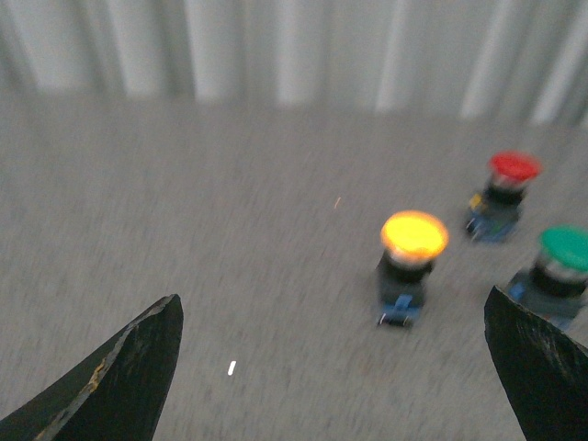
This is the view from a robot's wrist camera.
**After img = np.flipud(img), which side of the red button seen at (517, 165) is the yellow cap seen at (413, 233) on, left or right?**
Left.

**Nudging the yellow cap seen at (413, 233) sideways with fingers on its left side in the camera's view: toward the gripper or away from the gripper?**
Away from the gripper.

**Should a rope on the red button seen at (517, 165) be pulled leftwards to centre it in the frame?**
Yes.

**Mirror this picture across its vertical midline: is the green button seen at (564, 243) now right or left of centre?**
Left.

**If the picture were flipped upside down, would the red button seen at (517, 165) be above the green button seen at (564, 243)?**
No.

